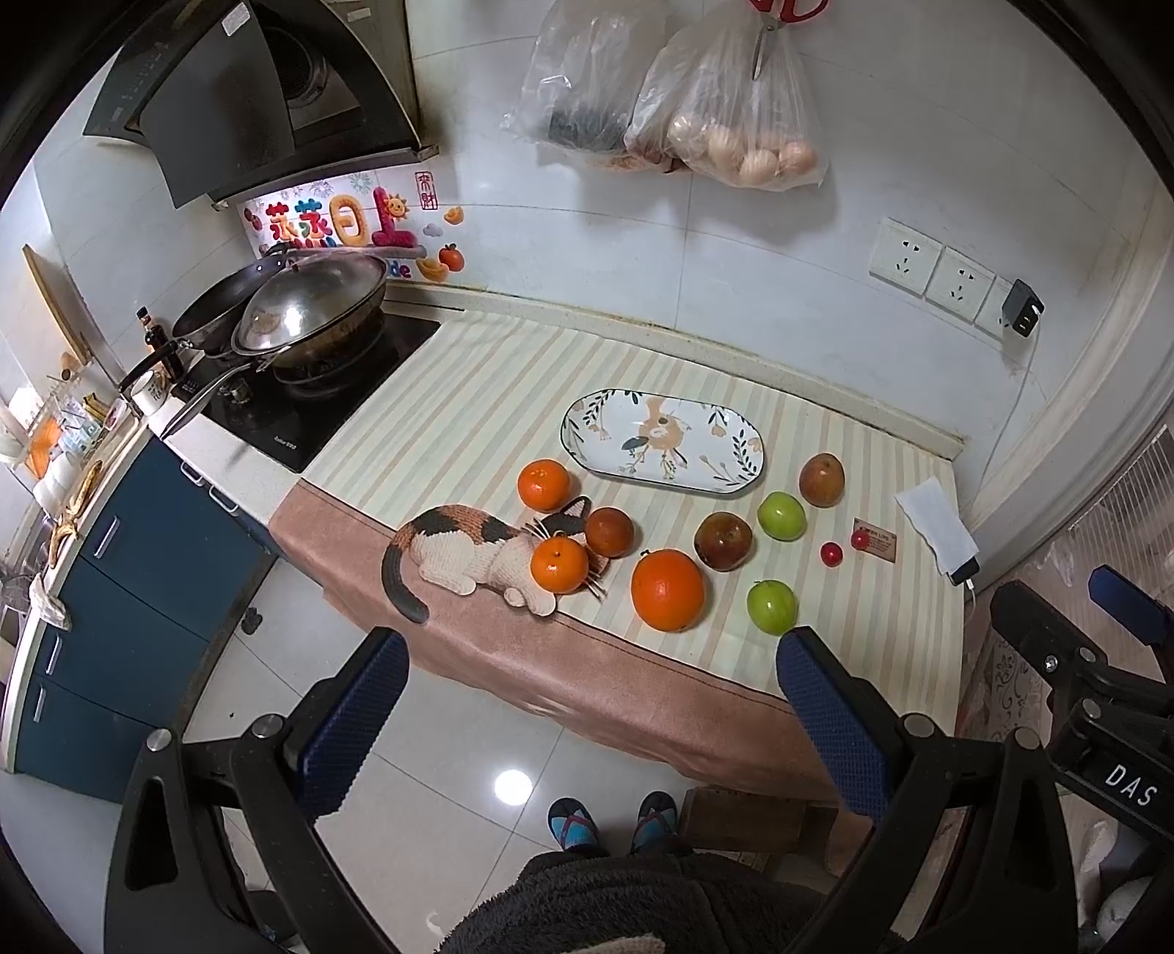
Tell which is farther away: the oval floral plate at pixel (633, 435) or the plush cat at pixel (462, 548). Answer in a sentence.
From the camera's viewpoint, the farther of the oval floral plate at pixel (633, 435) and the plush cat at pixel (462, 548) is the oval floral plate.

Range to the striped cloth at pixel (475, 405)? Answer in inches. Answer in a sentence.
From the lens, the striped cloth at pixel (475, 405) is about 26.5 in away.

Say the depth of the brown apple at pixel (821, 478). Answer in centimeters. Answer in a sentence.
The brown apple at pixel (821, 478) sits 52.6 cm from the camera.

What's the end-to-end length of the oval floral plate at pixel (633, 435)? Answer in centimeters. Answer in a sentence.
The estimated length of the oval floral plate at pixel (633, 435) is 28.0 cm.

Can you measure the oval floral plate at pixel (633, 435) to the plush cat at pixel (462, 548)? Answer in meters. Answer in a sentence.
The distance separating the oval floral plate at pixel (633, 435) and the plush cat at pixel (462, 548) is roughly 0.277 m.

